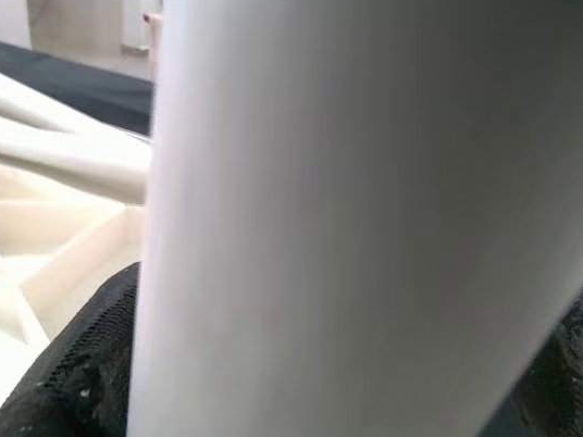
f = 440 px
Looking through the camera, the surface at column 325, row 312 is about 5.2 cm away.
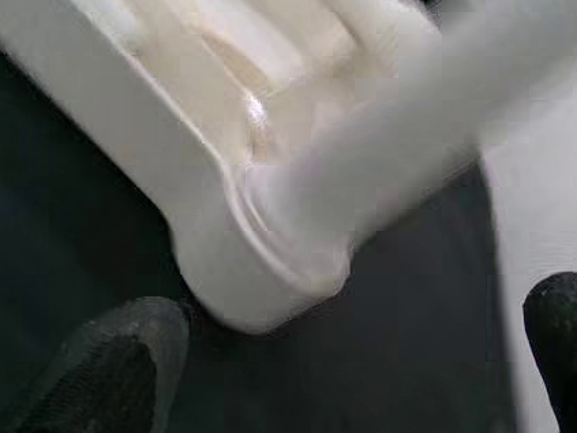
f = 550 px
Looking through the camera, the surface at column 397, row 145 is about 19.2 cm away.
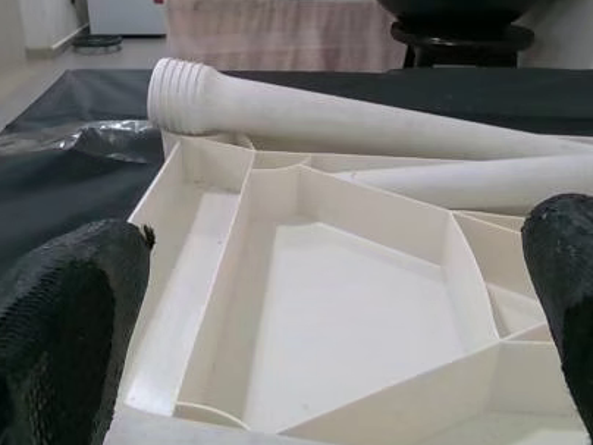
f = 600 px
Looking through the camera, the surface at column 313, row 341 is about 25.6 cm away.
